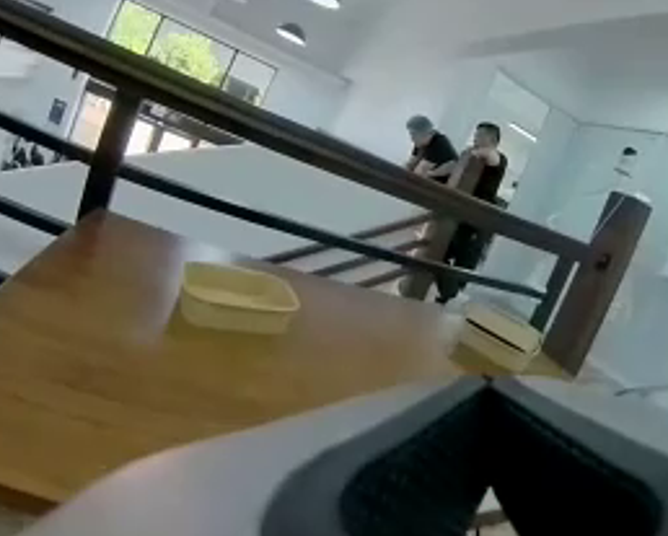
Query: How far is the point at (231, 231) from where the picture was taken? (Unit: feet) Roughly is fine. Leave out the unit.
Result: 8
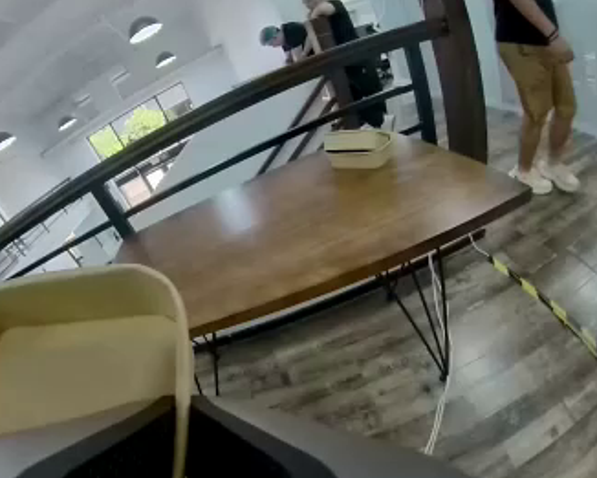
Query: How far is the point at (284, 28) from where the picture was taken? (Unit: feet) Roughly is fine. Leave out the unit.
Result: 8
